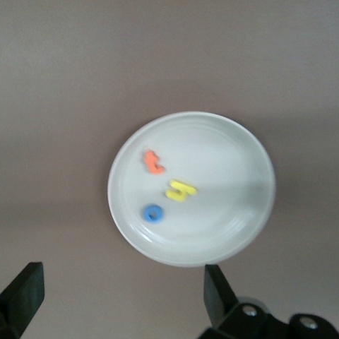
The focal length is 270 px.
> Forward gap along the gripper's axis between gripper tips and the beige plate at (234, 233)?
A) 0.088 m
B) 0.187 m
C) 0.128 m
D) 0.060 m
B)
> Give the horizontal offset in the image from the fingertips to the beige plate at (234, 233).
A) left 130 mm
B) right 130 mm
B)
